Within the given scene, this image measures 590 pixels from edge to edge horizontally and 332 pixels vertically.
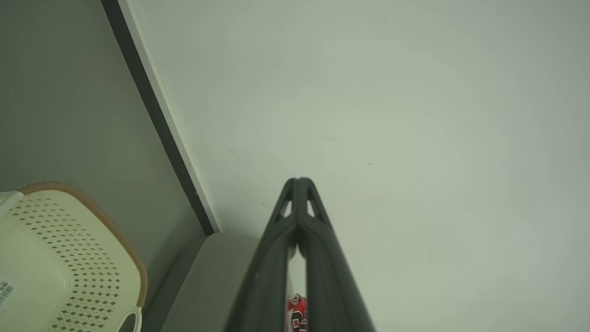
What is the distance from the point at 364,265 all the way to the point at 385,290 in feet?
0.538

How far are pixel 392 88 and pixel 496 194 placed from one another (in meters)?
0.437

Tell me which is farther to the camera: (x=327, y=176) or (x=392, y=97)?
(x=327, y=176)

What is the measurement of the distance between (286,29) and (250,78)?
13.4cm

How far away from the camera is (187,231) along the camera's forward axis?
2.660ft

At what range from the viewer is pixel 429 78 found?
1.844 ft

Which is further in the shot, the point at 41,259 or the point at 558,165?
the point at 558,165

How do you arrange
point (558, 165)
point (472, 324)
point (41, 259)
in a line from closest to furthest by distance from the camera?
1. point (41, 259)
2. point (558, 165)
3. point (472, 324)

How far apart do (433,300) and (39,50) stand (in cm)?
135.5

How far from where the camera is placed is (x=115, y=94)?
0.569 metres

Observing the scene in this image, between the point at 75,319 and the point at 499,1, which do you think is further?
the point at 499,1

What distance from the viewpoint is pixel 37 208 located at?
304 mm

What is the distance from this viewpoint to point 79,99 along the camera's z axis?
0.482 m

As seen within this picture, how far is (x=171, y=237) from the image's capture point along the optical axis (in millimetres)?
731

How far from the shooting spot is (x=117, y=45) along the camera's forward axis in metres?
0.578

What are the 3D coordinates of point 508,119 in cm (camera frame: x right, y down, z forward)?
(53.1, -11.6, 58.2)

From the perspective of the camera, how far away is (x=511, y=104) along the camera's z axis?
56.6cm

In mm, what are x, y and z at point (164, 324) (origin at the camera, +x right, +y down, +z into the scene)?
(-313, 380, 547)

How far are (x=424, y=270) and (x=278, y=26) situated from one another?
0.900 metres

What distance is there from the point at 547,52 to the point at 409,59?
30.2 centimetres

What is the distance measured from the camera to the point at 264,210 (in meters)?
0.783

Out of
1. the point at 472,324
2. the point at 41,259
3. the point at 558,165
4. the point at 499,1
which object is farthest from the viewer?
the point at 472,324

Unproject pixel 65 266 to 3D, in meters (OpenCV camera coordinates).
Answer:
(-0.401, 0.174, 0.394)
